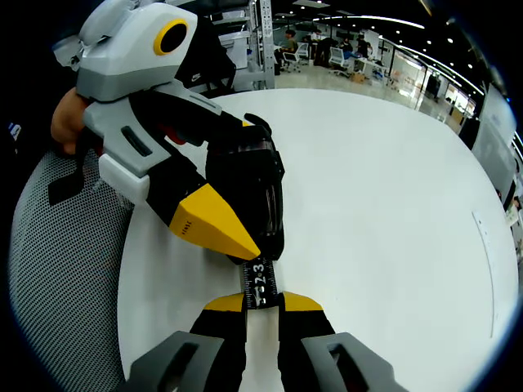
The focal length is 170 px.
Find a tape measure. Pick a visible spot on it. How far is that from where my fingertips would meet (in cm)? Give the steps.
Where the fingertips would meet: pixel (268, 286), depth ≈ 12.5 cm
Tape measure: pixel (258, 269), depth ≈ 11.7 cm
Forward = object depth - fingertip depth = 11.7 - 12.5 = -0.8 cm
Right of the fingertips ≈ -0.7 cm
Down from the fingertips ≈ -1.8 cm
Straight-line distance = sqrt(forward^2 + right^2 + down^2) = sqrt((-0.8)^2 + (-0.7)^2 + (-1.8)^2) = 2.1 cm
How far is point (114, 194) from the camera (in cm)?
18.4
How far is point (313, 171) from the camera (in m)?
0.196
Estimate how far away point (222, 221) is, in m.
0.094
